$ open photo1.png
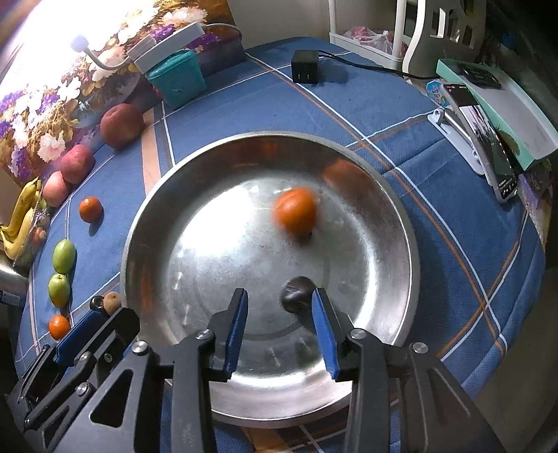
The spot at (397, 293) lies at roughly 123 millimeters from the camera.
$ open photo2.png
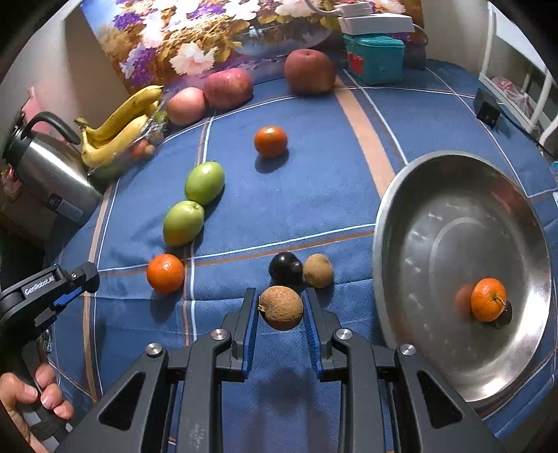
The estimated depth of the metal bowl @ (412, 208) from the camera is 160 millimeters.
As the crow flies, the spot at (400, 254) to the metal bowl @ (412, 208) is 43 millimeters.
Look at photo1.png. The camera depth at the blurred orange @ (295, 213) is 152 millimeters.
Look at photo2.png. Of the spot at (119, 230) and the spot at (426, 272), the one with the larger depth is the spot at (119, 230).
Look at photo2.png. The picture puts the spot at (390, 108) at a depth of 217 millimeters.
